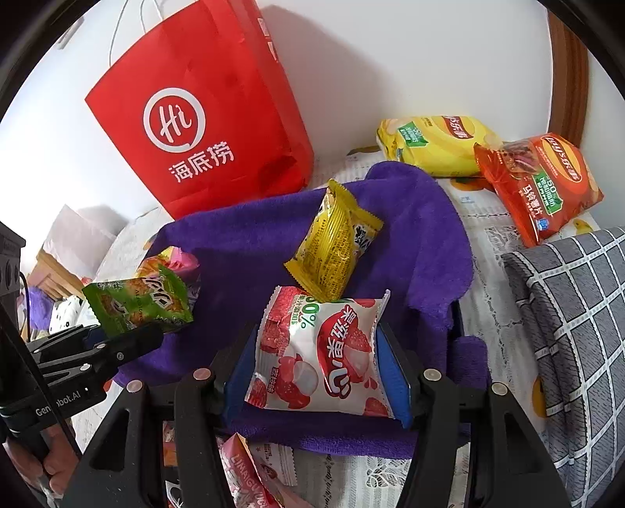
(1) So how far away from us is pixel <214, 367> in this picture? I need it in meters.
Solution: approx. 0.076 m
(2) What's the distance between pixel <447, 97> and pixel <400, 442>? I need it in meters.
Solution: approx. 0.401 m
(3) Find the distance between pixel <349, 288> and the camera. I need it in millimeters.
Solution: approx. 184 mm
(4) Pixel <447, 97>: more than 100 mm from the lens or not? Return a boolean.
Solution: true
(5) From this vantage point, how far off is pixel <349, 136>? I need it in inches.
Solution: approx. 12.8 in
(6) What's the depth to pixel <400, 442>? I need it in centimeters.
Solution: approx. 8.6 cm
